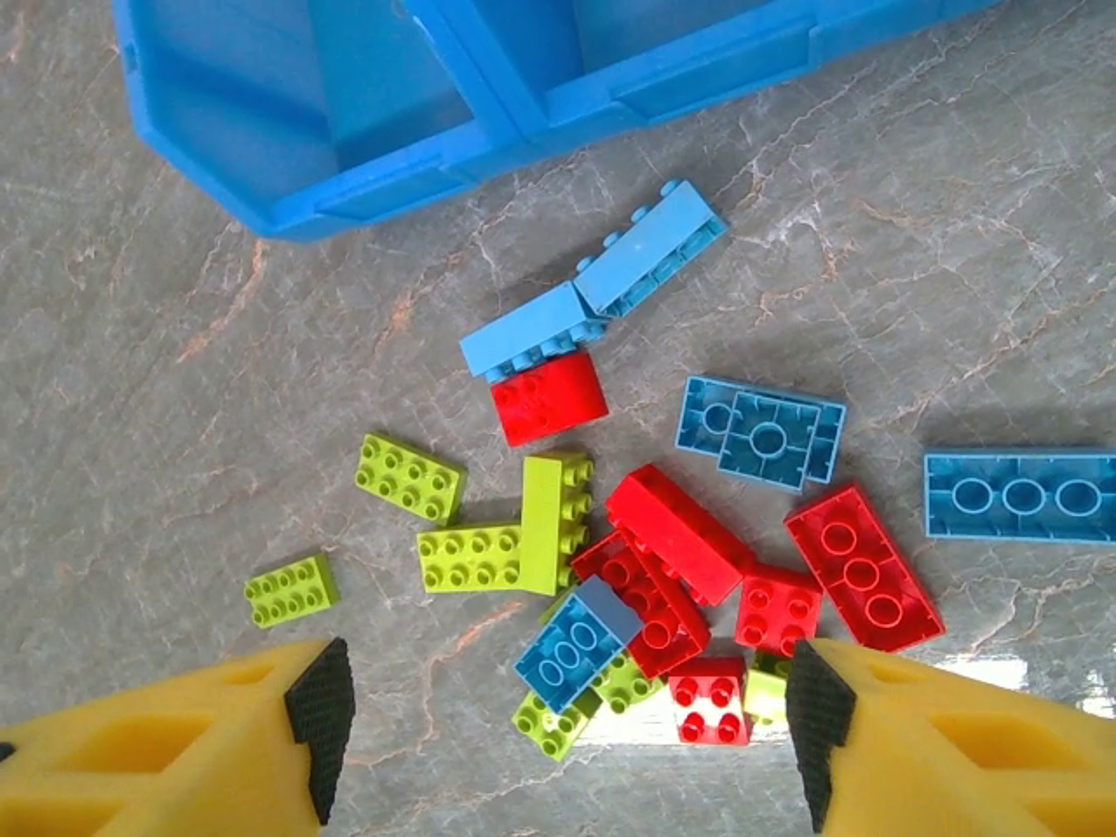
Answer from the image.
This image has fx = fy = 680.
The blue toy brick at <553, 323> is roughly 0.03 m across.
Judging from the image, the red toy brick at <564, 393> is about 0.05 m long.
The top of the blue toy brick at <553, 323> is 0.03 m above the table.
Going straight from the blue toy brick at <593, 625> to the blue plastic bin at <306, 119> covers 0.30 m.
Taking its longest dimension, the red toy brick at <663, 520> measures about 0.06 m.
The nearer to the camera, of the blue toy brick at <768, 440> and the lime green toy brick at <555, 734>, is the blue toy brick.
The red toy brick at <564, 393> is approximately 0.03 m in width.
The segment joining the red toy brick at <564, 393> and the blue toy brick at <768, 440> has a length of 0.10 m.
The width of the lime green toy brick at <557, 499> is 0.03 m.
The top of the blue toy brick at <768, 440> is 0.05 m above the table.
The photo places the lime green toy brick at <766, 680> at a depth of 0.28 m.
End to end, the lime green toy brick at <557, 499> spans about 0.07 m.
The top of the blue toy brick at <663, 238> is 0.03 m above the table.
